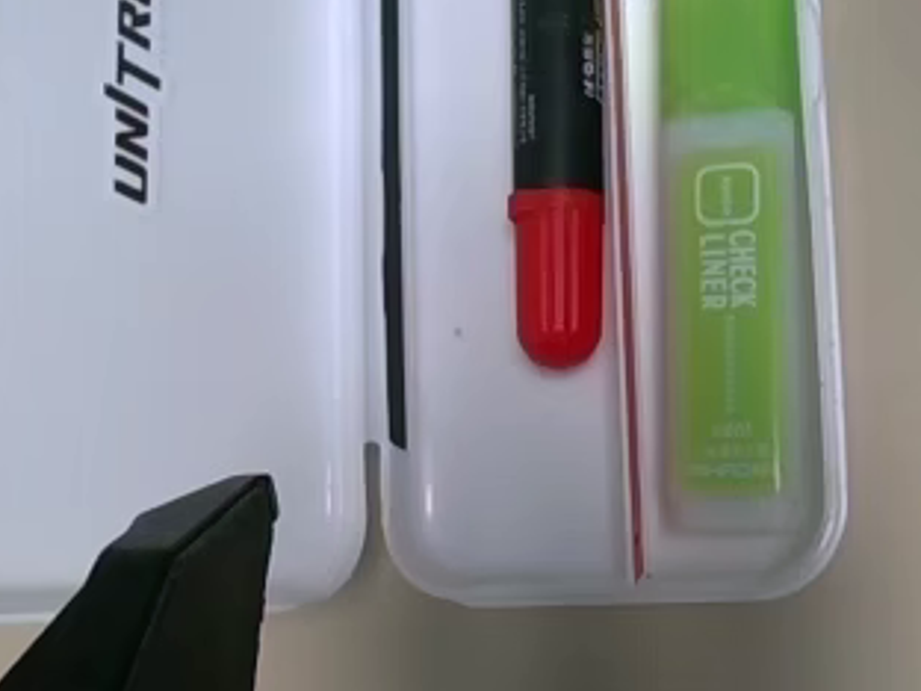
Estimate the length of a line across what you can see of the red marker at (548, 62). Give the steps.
Real span ≈ 1.7 cm
Edges: (512, 62), (600, 62)
Span in the image = 600 − 512 = 88 px
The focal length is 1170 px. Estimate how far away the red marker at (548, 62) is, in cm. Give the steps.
Distance = focal length × real span / span in the image = 1170 × 1.7 / 88 = 22.6 cm
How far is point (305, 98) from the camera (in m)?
0.231
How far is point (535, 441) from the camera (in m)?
0.228
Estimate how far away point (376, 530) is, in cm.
23.1
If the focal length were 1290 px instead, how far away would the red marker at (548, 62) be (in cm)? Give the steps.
Distance = focal length × real span / span in the image = 1290 × 1.7 / 88 = 24.9 cm
